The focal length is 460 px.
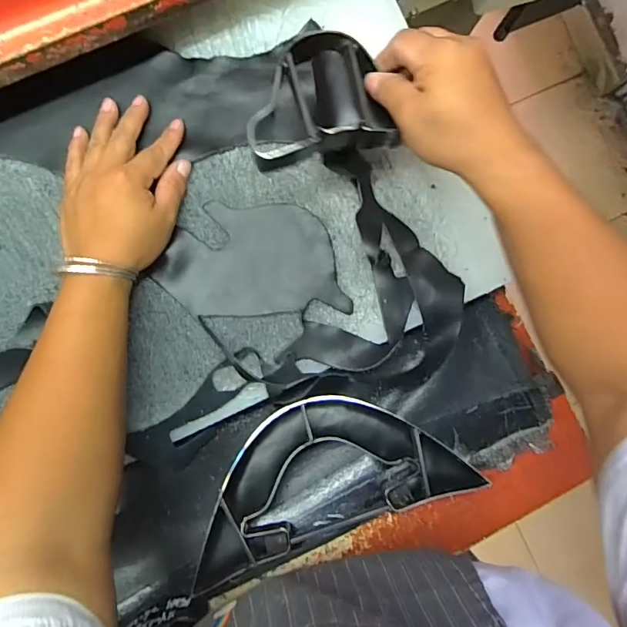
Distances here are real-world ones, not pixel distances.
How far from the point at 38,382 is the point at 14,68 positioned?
24.1 centimetres

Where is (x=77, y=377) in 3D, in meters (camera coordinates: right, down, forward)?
(-0.168, 0.045, 0.326)

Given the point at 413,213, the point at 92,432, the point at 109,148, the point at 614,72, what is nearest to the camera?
the point at 92,432

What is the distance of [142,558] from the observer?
16.50 inches

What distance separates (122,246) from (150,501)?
23.8 cm

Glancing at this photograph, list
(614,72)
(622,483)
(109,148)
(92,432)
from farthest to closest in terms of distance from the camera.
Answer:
1. (614,72)
2. (109,148)
3. (92,432)
4. (622,483)

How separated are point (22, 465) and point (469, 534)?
1.273ft

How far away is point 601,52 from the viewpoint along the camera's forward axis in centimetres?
148.4

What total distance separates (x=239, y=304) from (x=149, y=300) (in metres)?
0.08

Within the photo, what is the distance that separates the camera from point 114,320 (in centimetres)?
35.2

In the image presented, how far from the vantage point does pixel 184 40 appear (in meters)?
0.42

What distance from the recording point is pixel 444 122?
0.971ft

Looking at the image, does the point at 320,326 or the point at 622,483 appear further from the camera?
the point at 320,326

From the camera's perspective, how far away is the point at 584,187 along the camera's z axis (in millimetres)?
1604

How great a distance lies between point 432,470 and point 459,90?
322 millimetres

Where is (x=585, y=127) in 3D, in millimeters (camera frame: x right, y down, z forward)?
(910, -623, 1537)

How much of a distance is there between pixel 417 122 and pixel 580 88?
159.3cm

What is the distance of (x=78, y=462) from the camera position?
0.30 meters

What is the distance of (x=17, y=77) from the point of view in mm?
358

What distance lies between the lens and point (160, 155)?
390mm

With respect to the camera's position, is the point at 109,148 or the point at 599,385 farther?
the point at 109,148

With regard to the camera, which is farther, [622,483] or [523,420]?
[523,420]

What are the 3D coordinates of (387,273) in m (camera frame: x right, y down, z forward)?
(0.068, -0.037, 0.422)
